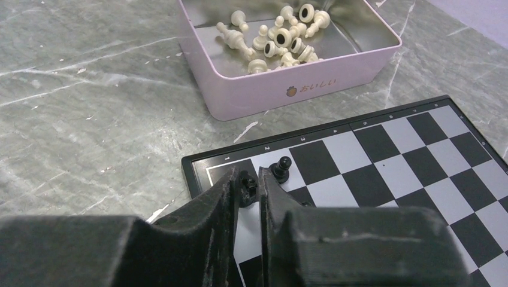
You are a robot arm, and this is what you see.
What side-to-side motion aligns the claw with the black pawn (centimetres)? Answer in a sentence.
With respect to the gripper tips, the lateral displacement of the black pawn is 2.0 cm right.
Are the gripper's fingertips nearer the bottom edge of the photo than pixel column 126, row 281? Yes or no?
No.
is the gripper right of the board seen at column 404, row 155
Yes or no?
No.
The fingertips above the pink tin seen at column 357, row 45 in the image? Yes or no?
No.
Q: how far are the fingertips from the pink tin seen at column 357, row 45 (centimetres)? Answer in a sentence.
Measured at the fingertips, my distance to the pink tin is 23.1 cm.
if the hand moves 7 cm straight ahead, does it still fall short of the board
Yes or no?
No.
